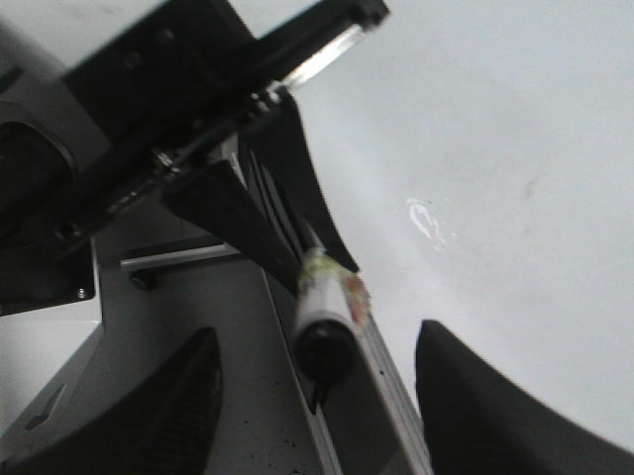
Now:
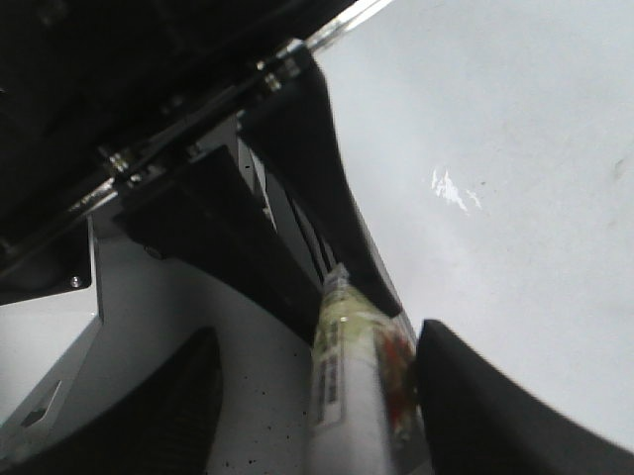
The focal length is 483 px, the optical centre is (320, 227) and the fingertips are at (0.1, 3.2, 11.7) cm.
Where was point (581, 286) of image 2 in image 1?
[505, 282]
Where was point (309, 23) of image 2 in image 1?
[282, 70]
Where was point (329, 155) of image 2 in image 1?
[302, 157]
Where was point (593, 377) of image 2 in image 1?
[518, 353]
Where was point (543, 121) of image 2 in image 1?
[474, 151]
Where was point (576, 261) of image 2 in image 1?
[500, 262]
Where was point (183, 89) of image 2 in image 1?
[202, 115]
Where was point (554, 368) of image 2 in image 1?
[487, 348]
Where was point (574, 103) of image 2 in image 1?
[497, 136]
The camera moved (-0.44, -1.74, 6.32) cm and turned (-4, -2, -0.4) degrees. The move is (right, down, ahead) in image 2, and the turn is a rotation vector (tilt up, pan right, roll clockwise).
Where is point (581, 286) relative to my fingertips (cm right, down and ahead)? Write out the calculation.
In image 1: (505, 282)
Lens distortion: small
With the camera's turn undone = (505, 282) rotated by (4, 2, 0.4) degrees = (523, 250)
Parallax in x = 523 - 581 = -58 px
Pixels from centre = 523 - 320 = 203 px
Depth = (focal length * move right - pixels from centre * move ahead) / parallax = (483 * (-0.44) - 203 * 6.32) / (-58) = (-212.52 - 1282.96) / (-58) = -1495.48 / (-58) = 25.8 cm
Right of the camera ~ 13.8 cm
Down from the camera ~ 3.1 cm
Offset = (right, down, depth) - fingertips = (13.8, 3.1, 25.8) - (0.1, 3.2, 11.7) = (13.7, -0.1, 14.1) cm
Would closing now pinch that exact spot? no
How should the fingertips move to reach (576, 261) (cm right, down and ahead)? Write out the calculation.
In image 1: (500, 262)
Lens distortion: small
With the camera's turn undone = (500, 262) rotated by (4, 2, 0.4) degrees = (519, 230)
Parallax in x = 519 - 576 = -57 px
Pixels from centre = 519 - 320 = 199 px
Depth = (focal length * move right - pixels from centre * move ahead) / parallax = (483 * (-0.44) - 199 * 6.32) / (-57) = (-212.52 - 1257.68) / (-57) = -1470.2 / (-57) = 25.8 cm
Right of the camera ~ 13.5 cm
Down from the camera ~ 1.8 cm
Offset = (right, down, depth) - fingertips = (13.5, 1.8, 25.8) - (0.1, 3.2, 11.7) = (13.4, -1.4, 14.1) cm
Would closing now pinch that exact spot? no
